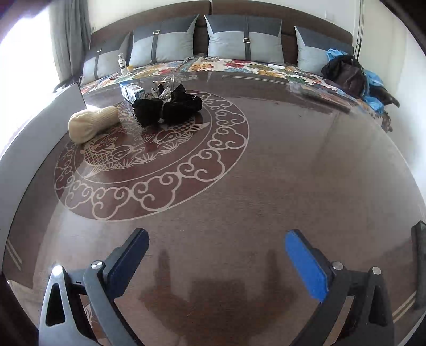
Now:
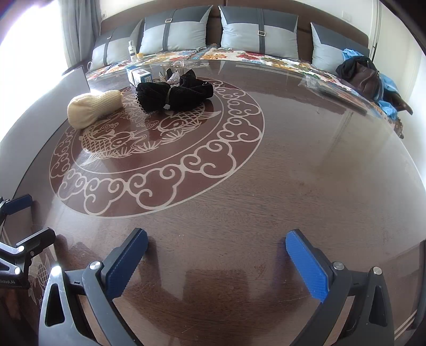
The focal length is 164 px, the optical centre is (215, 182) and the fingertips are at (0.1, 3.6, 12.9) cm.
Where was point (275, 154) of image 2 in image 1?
[260, 157]
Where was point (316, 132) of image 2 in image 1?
[299, 135]
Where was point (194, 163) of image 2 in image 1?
[188, 169]
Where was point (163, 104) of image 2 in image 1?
[157, 118]
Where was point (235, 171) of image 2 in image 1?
[224, 174]
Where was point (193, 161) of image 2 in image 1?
[188, 168]
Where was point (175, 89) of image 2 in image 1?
[168, 105]
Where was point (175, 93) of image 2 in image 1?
[167, 108]
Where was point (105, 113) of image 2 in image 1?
[103, 128]
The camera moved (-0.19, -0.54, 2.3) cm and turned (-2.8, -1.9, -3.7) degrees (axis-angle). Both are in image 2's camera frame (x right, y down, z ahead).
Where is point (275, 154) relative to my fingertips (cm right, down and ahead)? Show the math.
Match in image 1: (260, 157)
Lens distortion: small
With the camera's turn undone = (260, 157) rotated by (2.8, 1.9, 3.7) degrees = (268, 152)
Disparity in x = 268 - 275 = -7 px, too small to triangulate
Depth by eye: about 16.2 cm
Right of the camera: about 6.3 cm
Down from the camera: about -3.0 cm
From the fingertips = (right, down, depth) - fingertips = (6.3, -3.0, 16.2) - (0.1, 3.6, 12.9) = (6.2, -6.6, 3.3) cm
If I closed now, would that point be between the fingertips? no
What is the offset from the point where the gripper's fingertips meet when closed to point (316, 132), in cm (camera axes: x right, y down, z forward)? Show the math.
Match in image 1: (299, 135)
Lens distortion: too large to triangulate
Depth by eye: about 19.1 cm
Right of the camera: about 14.1 cm
Down from the camera: about -7.1 cm
From the fingertips = (right, down, depth) - fingertips = (14.1, -7.1, 19.1) - (0.1, 3.6, 12.9) = (14.0, -10.7, 6.2) cm
If I closed now, would that point be between the fingertips? no
